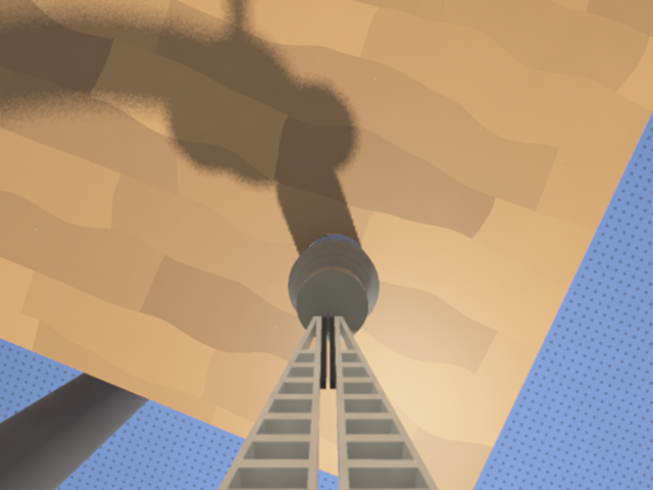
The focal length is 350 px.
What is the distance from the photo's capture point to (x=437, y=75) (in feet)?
0.887

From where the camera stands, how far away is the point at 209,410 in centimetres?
29.7

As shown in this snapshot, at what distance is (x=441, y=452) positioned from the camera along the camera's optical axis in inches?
11.52

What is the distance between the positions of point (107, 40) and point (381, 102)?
0.221 meters

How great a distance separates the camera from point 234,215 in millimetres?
284

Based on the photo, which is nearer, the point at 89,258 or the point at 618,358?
the point at 89,258

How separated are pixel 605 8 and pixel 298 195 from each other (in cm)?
27.0

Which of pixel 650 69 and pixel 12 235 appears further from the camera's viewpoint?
pixel 12 235

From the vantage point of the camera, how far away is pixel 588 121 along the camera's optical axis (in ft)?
0.884

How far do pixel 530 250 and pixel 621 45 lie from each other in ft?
0.549

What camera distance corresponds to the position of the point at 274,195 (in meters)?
0.281

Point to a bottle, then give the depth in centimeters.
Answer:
[334, 283], 14.5 centimeters

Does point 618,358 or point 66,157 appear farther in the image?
point 618,358

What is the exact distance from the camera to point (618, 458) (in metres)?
1.212

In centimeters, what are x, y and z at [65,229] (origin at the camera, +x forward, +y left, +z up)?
(28.9, 21.5, 1.3)

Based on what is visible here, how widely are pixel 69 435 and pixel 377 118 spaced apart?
17.41 inches

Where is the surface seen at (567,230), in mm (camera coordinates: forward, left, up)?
(276, -190, 12)

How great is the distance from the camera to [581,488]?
1.225 m
